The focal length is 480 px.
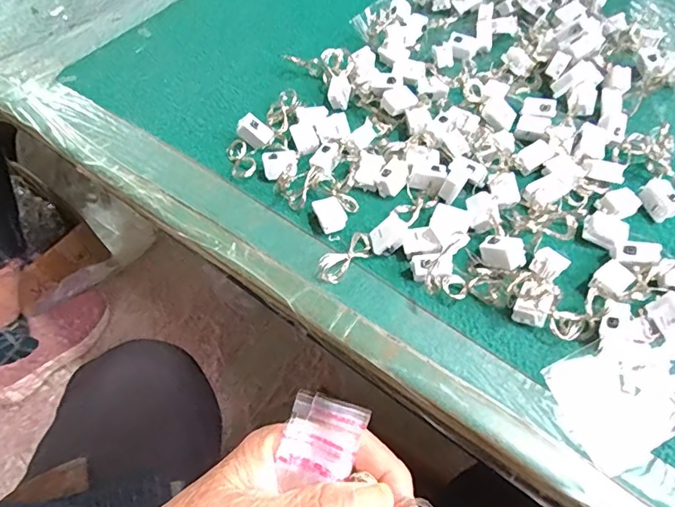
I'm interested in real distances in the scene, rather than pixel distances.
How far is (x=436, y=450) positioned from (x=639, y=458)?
1.968 ft

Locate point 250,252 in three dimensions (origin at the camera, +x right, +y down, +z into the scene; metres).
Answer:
(-0.066, -0.001, 0.367)

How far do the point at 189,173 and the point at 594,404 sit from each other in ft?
1.146

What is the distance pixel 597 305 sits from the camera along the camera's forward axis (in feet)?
0.996

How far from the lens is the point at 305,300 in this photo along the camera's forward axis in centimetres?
34.0

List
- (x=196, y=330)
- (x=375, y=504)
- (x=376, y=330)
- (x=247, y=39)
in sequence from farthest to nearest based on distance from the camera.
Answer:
(x=196, y=330) > (x=247, y=39) > (x=376, y=330) > (x=375, y=504)

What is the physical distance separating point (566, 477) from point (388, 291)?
15.2cm

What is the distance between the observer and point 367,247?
0.355m

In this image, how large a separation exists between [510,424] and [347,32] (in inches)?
17.13

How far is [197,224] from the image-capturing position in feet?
1.263

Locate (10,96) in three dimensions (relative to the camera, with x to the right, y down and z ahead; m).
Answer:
(-0.337, -0.161, 0.497)

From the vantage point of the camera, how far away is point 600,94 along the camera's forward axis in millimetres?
418

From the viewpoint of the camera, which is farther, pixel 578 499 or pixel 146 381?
pixel 146 381

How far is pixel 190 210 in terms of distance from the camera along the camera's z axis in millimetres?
394

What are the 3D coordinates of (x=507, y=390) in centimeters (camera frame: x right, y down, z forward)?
(10.5, 8.4, 29.7)

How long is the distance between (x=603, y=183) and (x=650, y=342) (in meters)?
0.130

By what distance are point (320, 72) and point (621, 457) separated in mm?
389

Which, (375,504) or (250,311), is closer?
(375,504)

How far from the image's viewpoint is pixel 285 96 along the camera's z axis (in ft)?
1.428

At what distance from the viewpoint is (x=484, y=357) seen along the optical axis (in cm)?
30.9

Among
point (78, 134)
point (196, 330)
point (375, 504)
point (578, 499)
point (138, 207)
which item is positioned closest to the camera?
point (375, 504)

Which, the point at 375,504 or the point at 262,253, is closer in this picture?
the point at 375,504

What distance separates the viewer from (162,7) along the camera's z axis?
1.868 feet
